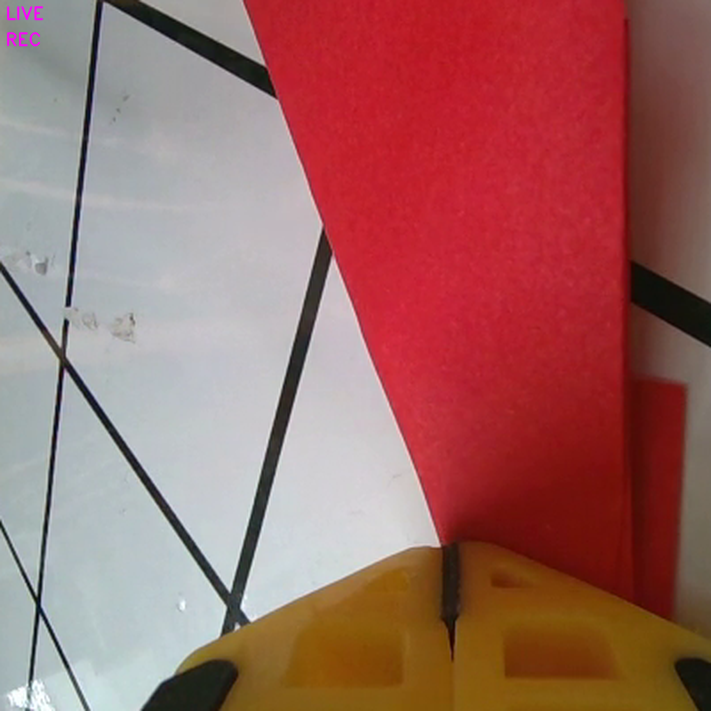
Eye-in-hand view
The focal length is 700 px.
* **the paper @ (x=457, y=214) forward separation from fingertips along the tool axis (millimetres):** 12
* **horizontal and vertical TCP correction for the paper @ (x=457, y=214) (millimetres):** 0 right, then 47 up
